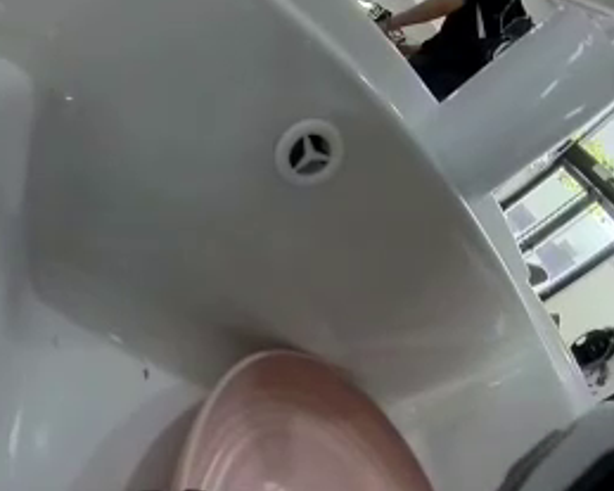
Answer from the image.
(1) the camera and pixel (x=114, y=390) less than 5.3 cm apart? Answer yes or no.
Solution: No.
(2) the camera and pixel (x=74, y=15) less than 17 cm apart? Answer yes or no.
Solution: Yes.
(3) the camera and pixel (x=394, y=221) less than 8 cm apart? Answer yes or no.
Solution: No.
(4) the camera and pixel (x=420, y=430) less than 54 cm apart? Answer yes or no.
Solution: Yes.
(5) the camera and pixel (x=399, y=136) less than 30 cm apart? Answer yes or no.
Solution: Yes.
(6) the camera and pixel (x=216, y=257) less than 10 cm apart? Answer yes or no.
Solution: No.
